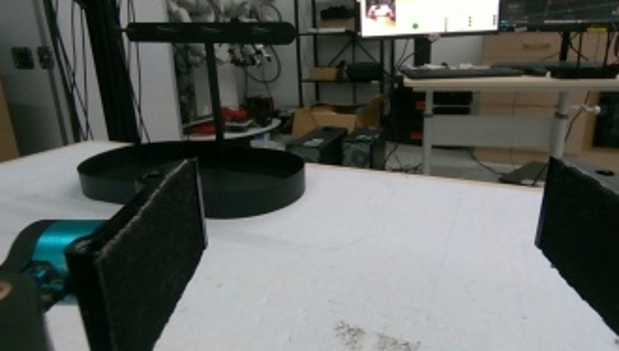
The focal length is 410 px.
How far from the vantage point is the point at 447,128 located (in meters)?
1.868

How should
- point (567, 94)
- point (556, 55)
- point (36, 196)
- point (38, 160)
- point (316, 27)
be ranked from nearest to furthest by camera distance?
point (36, 196), point (38, 160), point (567, 94), point (556, 55), point (316, 27)

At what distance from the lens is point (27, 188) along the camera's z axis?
53.3 cm

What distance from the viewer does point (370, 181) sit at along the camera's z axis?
0.504 metres

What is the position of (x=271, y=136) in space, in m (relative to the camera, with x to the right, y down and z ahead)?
(-0.308, -0.322, 3.326)

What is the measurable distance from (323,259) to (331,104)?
3.010m

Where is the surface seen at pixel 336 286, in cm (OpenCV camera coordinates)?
(2.0, 8.0, 29.9)

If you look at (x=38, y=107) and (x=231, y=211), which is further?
(x=38, y=107)

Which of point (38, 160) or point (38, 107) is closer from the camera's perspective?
point (38, 160)

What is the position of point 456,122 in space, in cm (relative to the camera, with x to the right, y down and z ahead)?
(68.3, -24.4, 185.1)

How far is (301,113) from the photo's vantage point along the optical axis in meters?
2.874

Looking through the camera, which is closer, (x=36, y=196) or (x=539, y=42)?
(x=36, y=196)

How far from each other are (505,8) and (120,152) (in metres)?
1.694

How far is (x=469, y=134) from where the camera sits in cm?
186.3

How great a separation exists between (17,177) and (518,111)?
8.067 ft

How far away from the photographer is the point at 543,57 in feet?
7.232

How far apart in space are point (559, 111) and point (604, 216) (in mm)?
1960

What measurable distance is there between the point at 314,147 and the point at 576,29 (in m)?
1.166

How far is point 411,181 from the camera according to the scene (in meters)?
0.497

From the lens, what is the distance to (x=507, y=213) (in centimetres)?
39.6

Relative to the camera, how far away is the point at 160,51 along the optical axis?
7.370 feet

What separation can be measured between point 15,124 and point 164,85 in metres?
0.718

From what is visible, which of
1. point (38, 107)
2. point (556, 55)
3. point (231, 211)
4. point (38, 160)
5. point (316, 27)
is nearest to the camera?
point (231, 211)
